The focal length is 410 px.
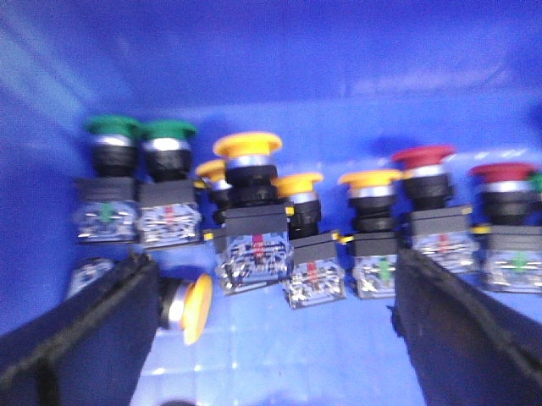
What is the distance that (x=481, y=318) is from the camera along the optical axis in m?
0.074

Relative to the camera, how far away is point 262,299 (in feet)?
0.857

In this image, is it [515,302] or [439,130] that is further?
[439,130]

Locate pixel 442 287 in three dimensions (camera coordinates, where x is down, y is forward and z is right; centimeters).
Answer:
(2.1, 8.6, 3.5)

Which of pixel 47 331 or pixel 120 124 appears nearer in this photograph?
pixel 47 331

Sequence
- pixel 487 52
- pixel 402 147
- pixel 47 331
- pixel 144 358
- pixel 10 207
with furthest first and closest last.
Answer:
pixel 402 147 > pixel 487 52 > pixel 10 207 > pixel 144 358 > pixel 47 331

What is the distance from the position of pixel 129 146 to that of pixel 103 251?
64 mm

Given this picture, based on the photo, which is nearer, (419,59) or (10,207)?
(10,207)

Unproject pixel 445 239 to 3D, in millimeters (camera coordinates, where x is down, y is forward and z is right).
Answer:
(32, 243, 101)

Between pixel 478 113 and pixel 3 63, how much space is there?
28.2 cm

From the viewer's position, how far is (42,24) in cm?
19.1

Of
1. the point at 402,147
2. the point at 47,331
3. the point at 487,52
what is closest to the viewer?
the point at 47,331

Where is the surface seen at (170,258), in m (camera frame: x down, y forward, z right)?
(0.046, 0.257, -0.063)

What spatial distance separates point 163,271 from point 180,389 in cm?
6.9

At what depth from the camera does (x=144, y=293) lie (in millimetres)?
97

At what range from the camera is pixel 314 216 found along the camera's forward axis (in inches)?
9.70

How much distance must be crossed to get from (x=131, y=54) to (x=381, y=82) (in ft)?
0.495

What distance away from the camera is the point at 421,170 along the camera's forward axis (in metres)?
0.250

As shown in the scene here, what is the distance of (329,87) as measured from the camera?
0.268 meters

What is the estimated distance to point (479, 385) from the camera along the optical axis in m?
0.073

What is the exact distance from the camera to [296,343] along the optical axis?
10.10 inches

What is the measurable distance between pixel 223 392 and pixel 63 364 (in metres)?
0.208

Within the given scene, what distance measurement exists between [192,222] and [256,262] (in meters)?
0.053
